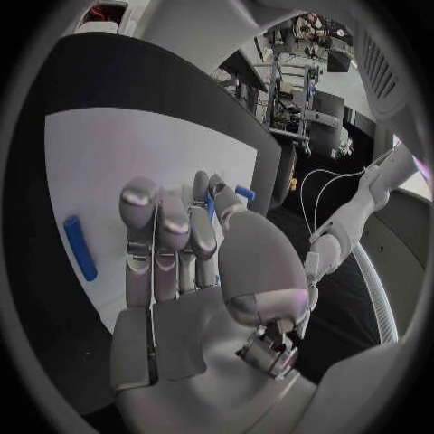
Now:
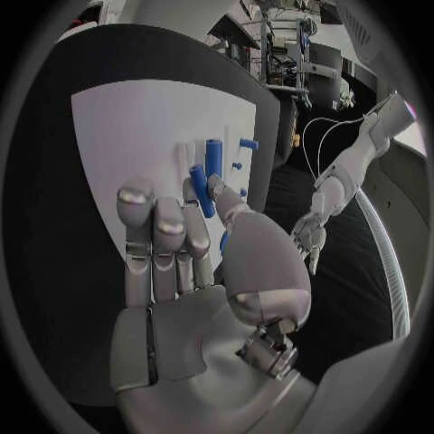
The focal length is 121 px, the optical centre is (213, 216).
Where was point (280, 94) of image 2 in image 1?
[282, 139]
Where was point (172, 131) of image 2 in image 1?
[160, 174]
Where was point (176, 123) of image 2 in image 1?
[166, 165]
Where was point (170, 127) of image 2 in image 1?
[158, 168]
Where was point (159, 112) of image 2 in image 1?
[147, 150]
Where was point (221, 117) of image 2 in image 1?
[218, 162]
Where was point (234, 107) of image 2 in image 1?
[234, 152]
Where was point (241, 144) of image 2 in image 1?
[238, 192]
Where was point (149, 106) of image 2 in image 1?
[136, 141]
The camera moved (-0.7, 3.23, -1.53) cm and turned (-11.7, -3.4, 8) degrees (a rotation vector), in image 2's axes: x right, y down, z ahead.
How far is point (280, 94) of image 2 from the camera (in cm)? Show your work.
Match in image 1: (282, 139)
Lens distortion: too large to triangulate
Depth ≈ 93.6 cm
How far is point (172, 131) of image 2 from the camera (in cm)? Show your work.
Match in image 1: (160, 174)
Lens distortion: too large to triangulate
Depth ≈ 13.8 cm
